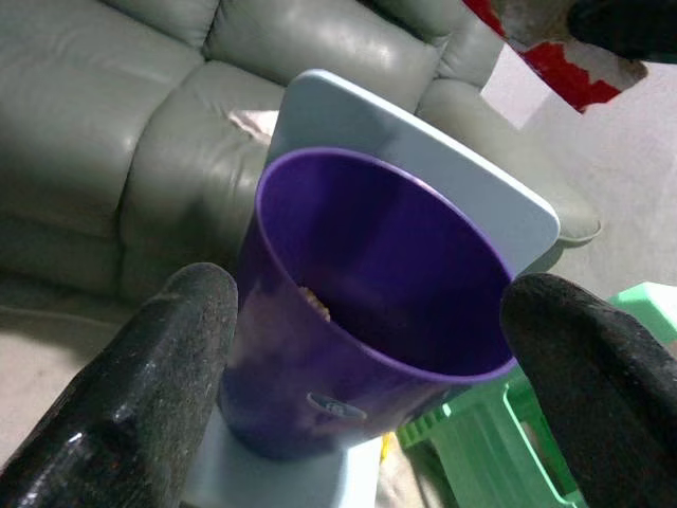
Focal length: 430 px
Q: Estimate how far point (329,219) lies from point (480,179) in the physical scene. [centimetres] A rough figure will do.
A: about 18 cm
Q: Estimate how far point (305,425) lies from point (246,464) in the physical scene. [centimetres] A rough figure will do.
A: about 14 cm
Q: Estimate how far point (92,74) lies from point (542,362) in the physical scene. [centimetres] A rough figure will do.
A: about 73 cm
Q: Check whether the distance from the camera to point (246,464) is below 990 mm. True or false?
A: true
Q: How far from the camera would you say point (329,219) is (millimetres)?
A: about 512 mm
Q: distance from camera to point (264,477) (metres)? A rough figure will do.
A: about 0.48 m
